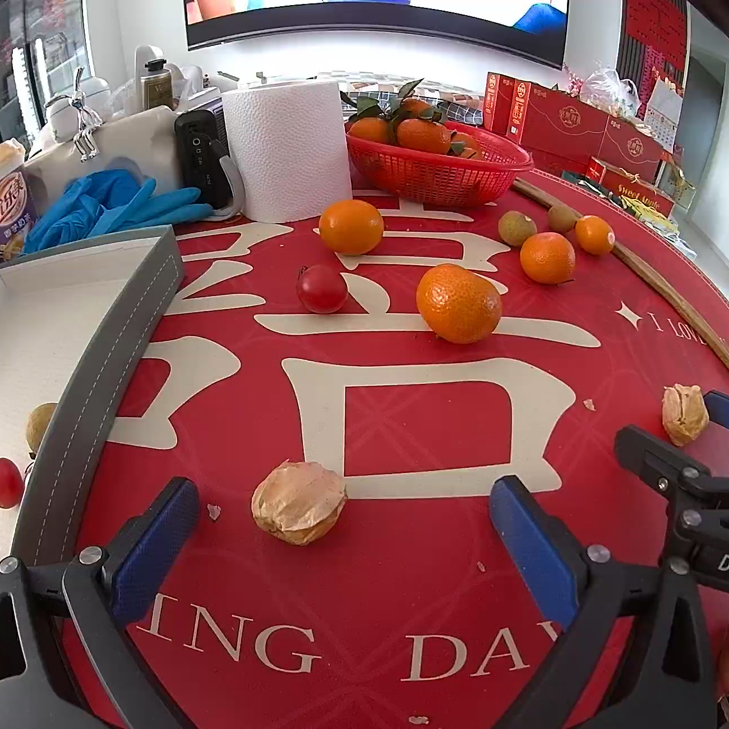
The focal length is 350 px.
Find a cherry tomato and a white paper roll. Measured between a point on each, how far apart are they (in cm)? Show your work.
Cherry tomato: at (322, 289), depth ≈ 15.1 cm
White paper roll: at (284, 130), depth ≈ 16.7 cm
Difference across the image ≈ 11.5 cm
Depth difference = 16.7 - 15.1 = 1.6 cm
Total distance = √(difference across the image² + depth difference²) = √(11.5² + 1.6²) = 11.6 cm
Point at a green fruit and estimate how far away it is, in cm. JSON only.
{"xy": [515, 226], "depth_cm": 19.2}
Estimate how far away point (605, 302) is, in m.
0.178
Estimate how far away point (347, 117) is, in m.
0.234
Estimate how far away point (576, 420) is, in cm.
12.8
